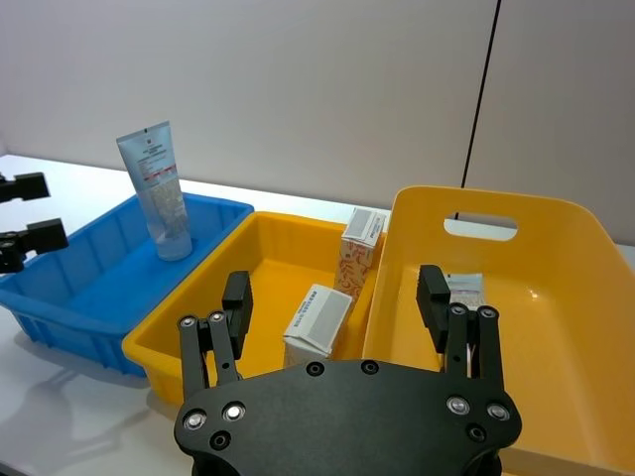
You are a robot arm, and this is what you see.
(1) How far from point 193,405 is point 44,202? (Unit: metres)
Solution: Straight line: 0.702 metres.
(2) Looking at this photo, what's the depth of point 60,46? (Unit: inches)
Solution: Depth: 25.4 inches.
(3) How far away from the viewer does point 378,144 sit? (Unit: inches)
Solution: Approximately 22.4 inches.
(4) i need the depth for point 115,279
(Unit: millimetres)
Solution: I'd estimate 484 millimetres.
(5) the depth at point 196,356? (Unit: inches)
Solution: Roughly 5.4 inches.
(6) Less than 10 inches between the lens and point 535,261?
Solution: No.
